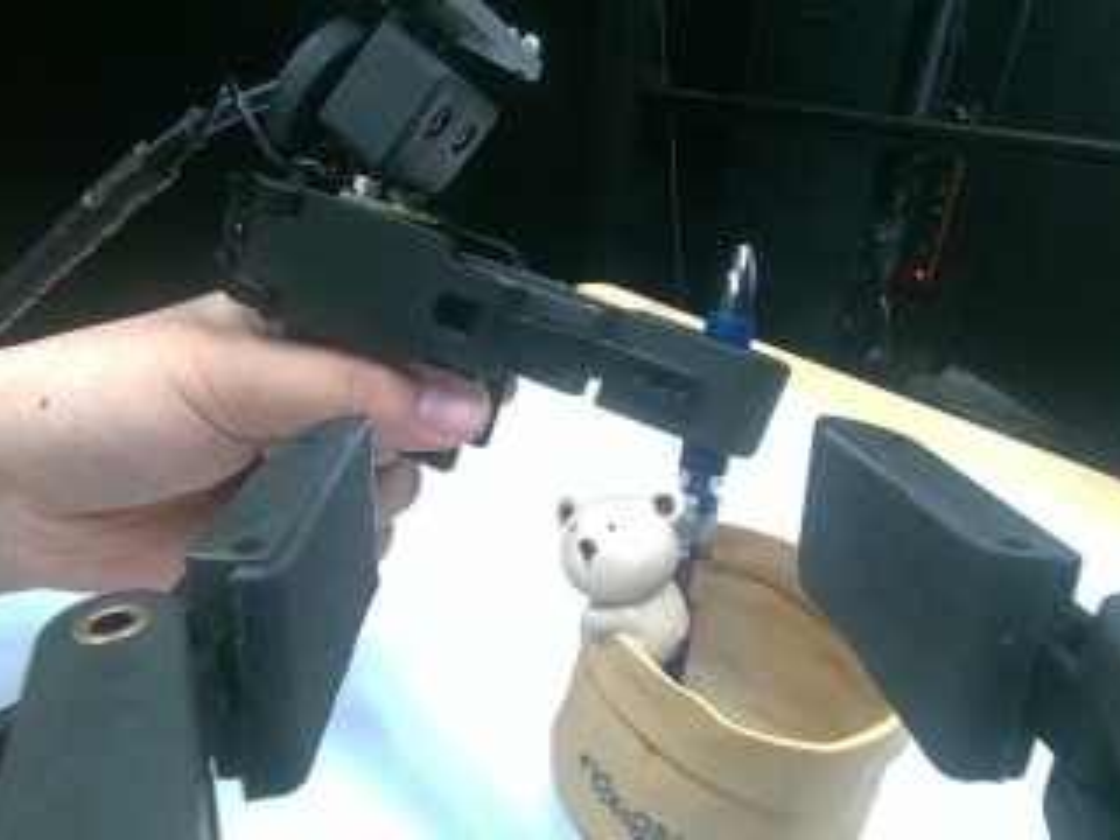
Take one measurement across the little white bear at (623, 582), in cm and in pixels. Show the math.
Real size ≈ 3.0 cm
Endpoints: (620, 499), (625, 632)
Size in pixels = √((625 - 620)² + (632 - 499)²) = 133 px
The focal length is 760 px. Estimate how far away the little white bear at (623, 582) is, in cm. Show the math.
Distance = focal length · real size / size in pixels = 760 · 3.0 / 133 = 17.1 cm
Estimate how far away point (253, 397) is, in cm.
16.9
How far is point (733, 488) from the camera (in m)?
0.370
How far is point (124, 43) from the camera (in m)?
0.860
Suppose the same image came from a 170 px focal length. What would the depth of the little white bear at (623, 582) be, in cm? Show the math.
Distance = focal length · real size / size in pixels = 170 · 3.0 / 133 = 3.8 cm
